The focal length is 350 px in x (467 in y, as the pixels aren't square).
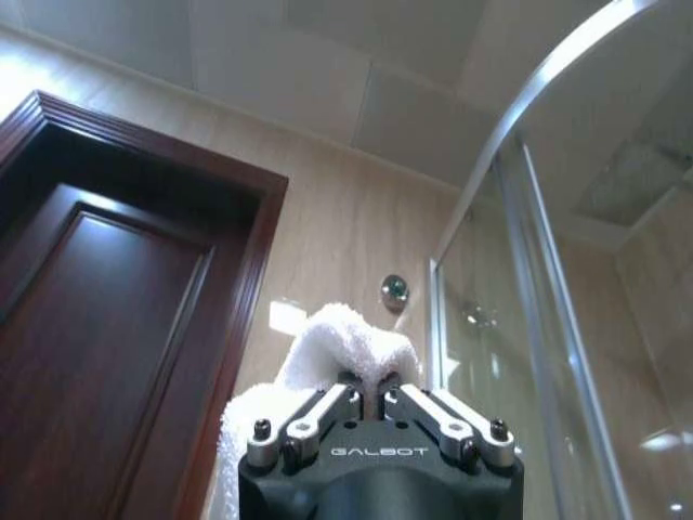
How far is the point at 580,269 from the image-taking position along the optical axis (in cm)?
136.5

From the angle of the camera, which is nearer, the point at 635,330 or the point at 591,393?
the point at 591,393

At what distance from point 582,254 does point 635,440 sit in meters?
0.575

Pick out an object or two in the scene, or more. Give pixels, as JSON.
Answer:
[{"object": "white towel", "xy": [343, 342]}]

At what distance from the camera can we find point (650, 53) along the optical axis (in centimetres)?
100.6

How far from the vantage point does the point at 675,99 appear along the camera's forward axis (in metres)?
1.061

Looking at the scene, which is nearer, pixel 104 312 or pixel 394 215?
pixel 104 312

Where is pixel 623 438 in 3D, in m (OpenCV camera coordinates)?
(0.802, 0.383, 1.025)

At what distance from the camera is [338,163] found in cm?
132.1

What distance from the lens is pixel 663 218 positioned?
4.189 feet

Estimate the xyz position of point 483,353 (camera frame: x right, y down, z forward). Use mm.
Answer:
(328, 164, 864)

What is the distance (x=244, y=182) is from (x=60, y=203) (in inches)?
22.16

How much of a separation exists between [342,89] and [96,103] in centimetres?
83.0

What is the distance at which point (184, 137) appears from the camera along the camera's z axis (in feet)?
3.920

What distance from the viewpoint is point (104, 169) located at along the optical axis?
1.136m

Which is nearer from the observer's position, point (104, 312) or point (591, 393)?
point (591, 393)

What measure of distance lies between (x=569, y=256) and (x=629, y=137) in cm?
37.6

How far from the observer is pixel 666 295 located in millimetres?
1214
